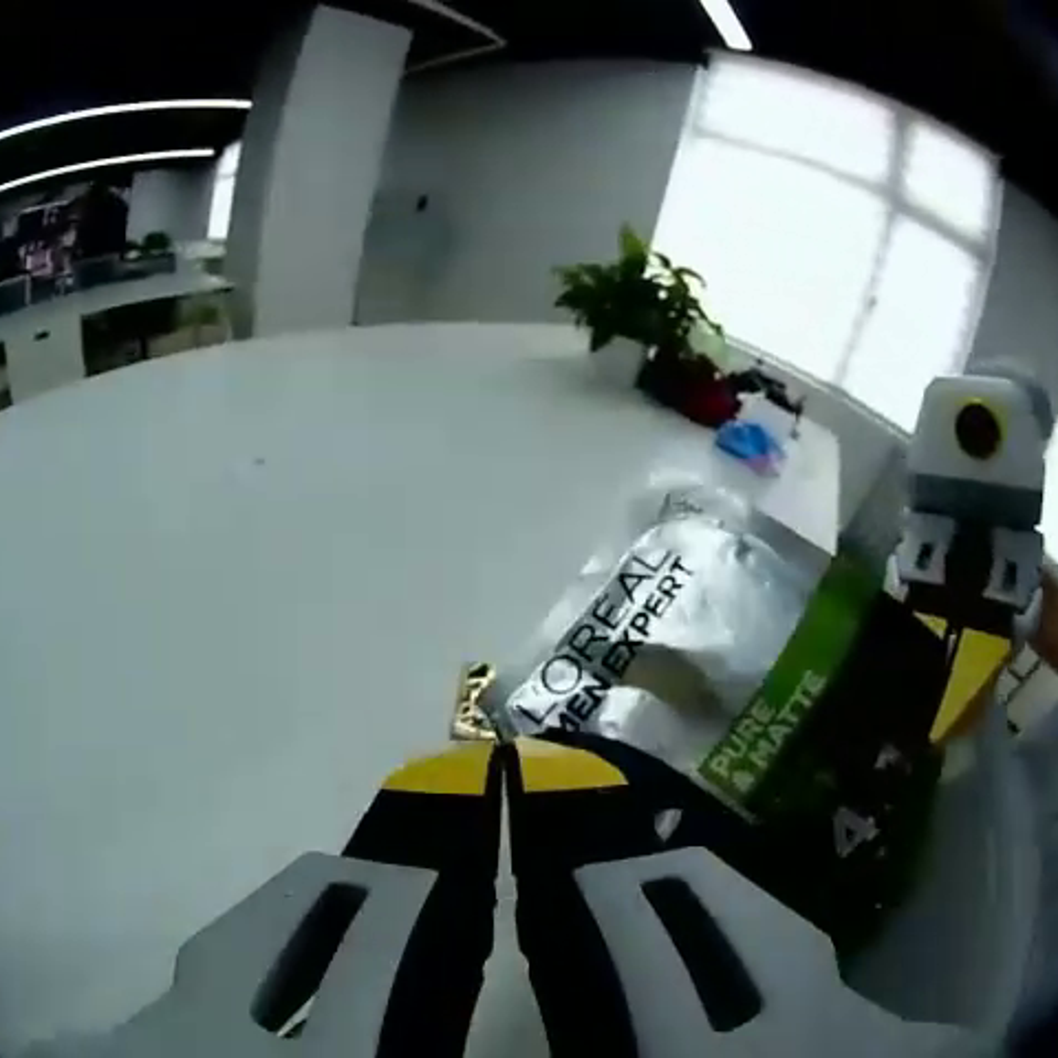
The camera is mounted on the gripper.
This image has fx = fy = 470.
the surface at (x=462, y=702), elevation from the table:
0 mm.
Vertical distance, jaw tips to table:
142 mm.
